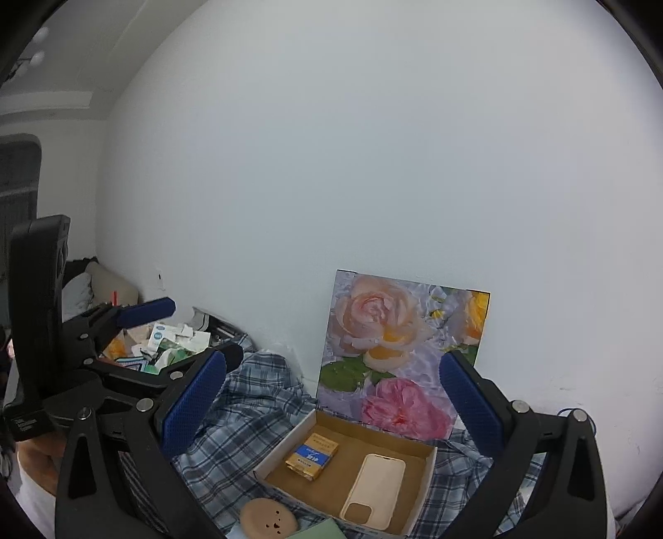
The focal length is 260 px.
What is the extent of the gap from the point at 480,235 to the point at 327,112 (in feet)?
1.35

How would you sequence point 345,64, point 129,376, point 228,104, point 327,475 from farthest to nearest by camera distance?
point 228,104
point 345,64
point 327,475
point 129,376

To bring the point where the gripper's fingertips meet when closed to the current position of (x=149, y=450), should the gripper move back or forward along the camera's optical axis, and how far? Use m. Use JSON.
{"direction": "back", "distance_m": 0.086}

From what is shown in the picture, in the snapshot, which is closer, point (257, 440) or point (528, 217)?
point (528, 217)

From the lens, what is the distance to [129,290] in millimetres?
1096

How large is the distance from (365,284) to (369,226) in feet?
0.37

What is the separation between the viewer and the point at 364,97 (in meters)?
0.44

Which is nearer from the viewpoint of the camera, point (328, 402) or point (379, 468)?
point (379, 468)

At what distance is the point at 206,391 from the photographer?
0.09 metres

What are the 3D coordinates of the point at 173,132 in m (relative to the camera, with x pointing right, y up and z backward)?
(-0.674, 0.622, -0.808)

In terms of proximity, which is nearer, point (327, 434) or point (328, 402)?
point (327, 434)

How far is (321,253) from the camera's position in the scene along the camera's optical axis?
541 millimetres

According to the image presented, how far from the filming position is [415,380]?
41.6cm

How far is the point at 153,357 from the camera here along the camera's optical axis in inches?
17.59

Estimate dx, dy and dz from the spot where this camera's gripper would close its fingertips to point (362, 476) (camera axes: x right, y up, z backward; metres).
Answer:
(0.050, -0.283, -0.188)

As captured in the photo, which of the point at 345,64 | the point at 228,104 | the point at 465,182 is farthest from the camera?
the point at 228,104

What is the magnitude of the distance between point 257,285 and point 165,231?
1.876 ft

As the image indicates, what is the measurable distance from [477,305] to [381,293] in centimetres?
17.6

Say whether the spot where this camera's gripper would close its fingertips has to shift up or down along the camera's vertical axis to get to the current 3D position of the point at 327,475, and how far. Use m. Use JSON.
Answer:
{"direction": "down", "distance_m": 0.282}

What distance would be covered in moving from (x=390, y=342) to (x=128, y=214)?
1.55 m

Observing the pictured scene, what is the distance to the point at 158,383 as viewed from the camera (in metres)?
0.09

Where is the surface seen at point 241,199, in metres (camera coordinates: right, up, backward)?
(-0.241, 0.211, -0.637)

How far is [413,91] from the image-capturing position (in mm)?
393

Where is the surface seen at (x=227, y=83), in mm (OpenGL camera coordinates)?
(-352, 659, -628)

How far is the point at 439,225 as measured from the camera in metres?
0.42

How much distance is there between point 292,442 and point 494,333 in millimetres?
410

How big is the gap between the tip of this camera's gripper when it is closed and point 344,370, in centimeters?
39.0
